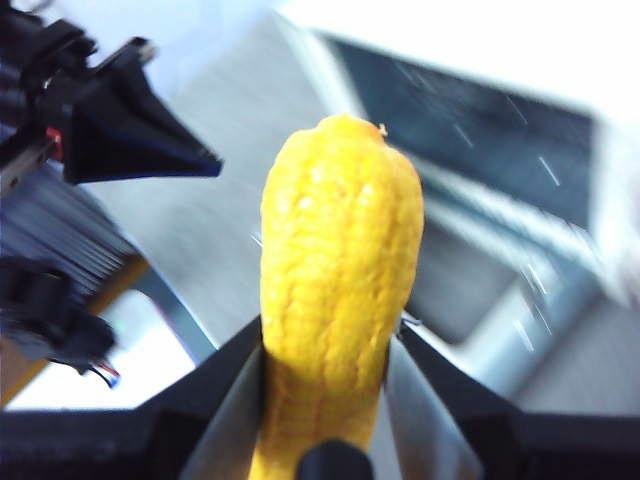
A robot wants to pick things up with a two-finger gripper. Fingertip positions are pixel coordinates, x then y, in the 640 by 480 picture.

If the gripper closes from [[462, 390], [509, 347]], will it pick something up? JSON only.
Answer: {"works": true}

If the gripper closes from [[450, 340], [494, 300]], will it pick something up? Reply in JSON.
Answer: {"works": false, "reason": "misses"}

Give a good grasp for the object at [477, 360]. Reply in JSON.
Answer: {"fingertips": [[465, 377], [496, 349]]}

